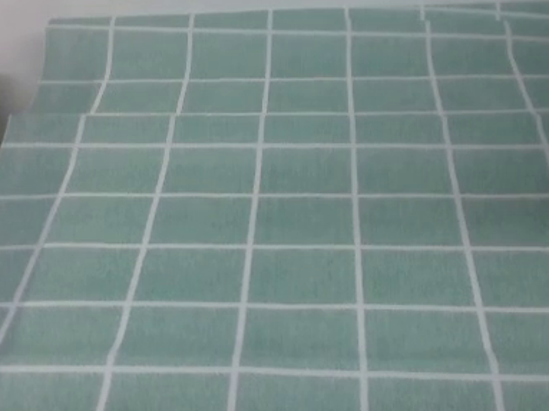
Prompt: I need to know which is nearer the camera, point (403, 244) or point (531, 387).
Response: Point (531, 387).

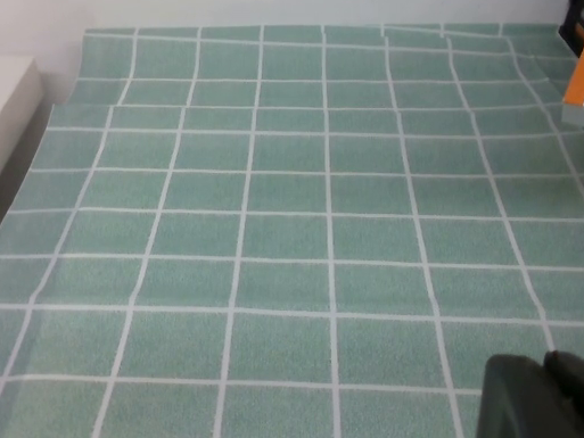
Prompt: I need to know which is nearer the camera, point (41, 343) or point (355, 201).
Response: Point (41, 343).

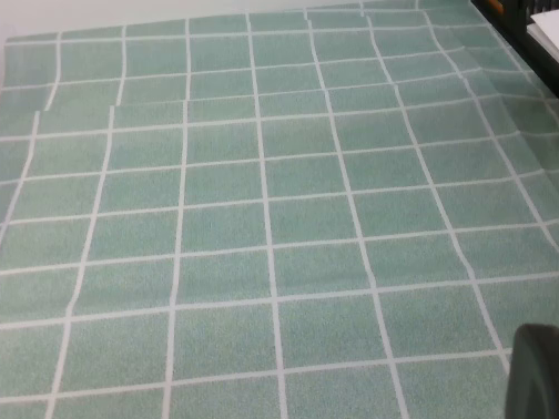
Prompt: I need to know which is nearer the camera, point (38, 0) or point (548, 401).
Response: Point (548, 401).

